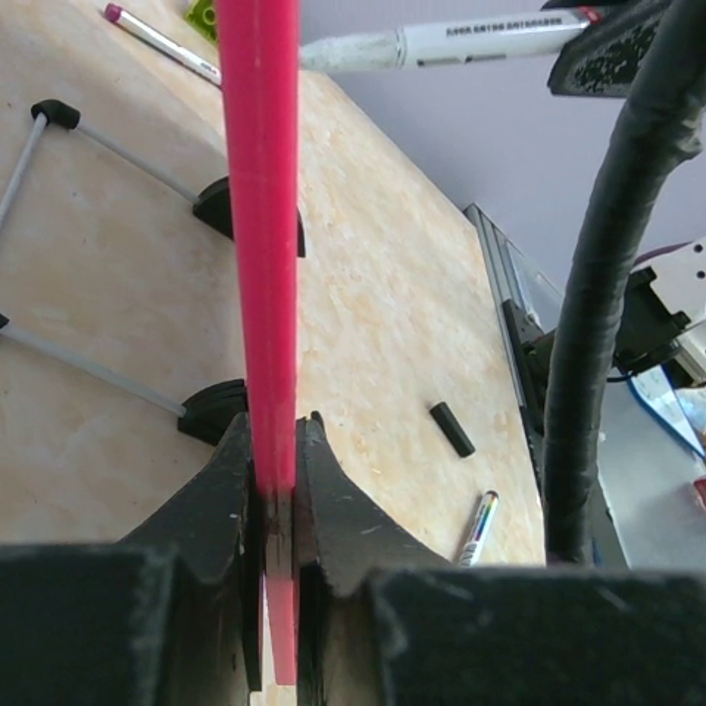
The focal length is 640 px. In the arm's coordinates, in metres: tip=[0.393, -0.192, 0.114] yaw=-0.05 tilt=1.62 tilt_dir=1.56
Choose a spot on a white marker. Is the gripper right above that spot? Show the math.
White marker: pixel (533, 33)
Spot straight below the gripper: (82, 581)
Gap right in the picture ≈ 0.015 m
Gap up in the picture ≈ 0.086 m
Picture right, in the arm's axes = (cos(yaw), sin(yaw)) = (cos(-0.05), sin(-0.05)) = (0.999, -0.050)
Picture up, in the arm's axes = (-sin(yaw), cos(yaw)) = (0.050, 0.999)
Move = gap right * picture right + gap up * picture up = 0.015 * (0.999, -0.050) + 0.086 * (0.050, 0.999) = (0.019, 0.085) m
New position = tip + move = (0.393, -0.192) + (0.019, 0.085) = (0.412, -0.107) m
Distance to move = sqrt(0.019^2 + 0.085^2) = 0.087 m
Lined up (within 0.02 m)? 0.087 >= 0.02, so no
